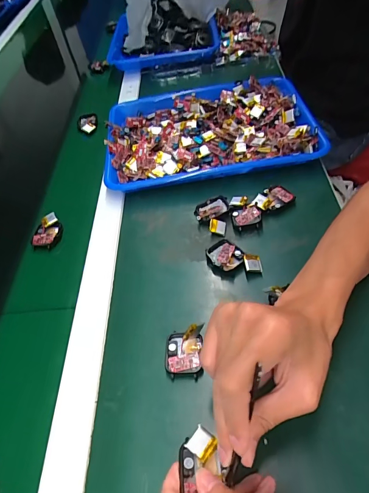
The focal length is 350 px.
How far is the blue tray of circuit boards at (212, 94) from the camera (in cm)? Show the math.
Edges: (103, 174), (327, 138)
True size ≈ 38.4 cm
Apparent size = √((327 - 103)² + (174 - 138)²) = 227 px
Distance = focal length · true size / apparent size = 350 · 38.4 / 227 = 59.2 cm
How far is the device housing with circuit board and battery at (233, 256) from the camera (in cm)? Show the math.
Edges: (210, 246), (261, 273)
True size ≈ 7.0 cm
Apparent size = √((261 - 210)² + (273 - 246)²) = 58 px
Distance = focal length · true size / apparent size = 350 · 7.0 / 58 = 42.2 cm
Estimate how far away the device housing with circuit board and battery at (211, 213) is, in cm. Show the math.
Edges: (219, 195), (219, 236)
True size ≈ 5.6 cm
Apparent size = 236 - 195 = 41 px
Distance = focal length · true size / apparent size = 350 · 5.6 / 41 = 47.8 cm
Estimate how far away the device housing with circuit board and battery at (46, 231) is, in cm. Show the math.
Edges: (54, 212), (34, 249)
True size ≈ 6.0 cm
Apparent size = √((54 - 34)² + (249 - 212)²) = 42 px
Distance = focal length · true size / apparent size = 350 · 6.0 / 42 = 50.0 cm
